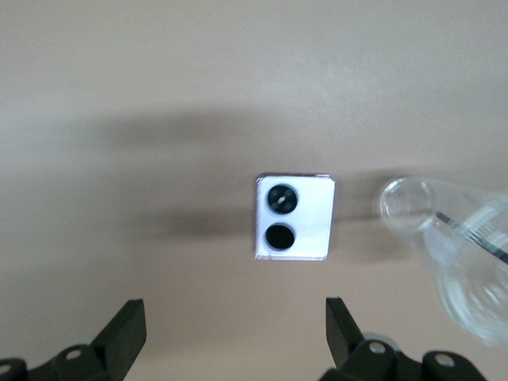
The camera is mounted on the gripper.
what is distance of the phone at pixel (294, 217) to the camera I'd say 31.7 centimeters.
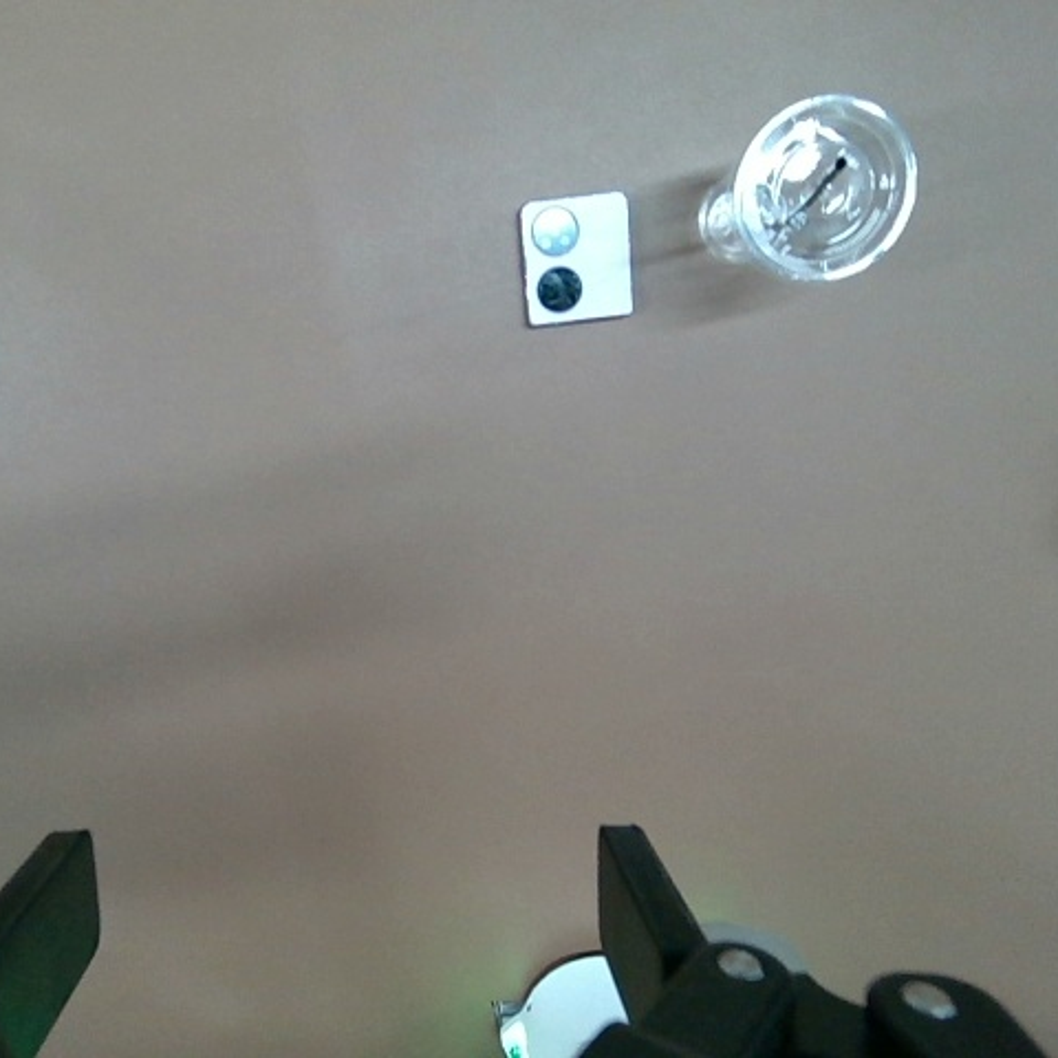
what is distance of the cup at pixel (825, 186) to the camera I'd say 46.0 centimeters.
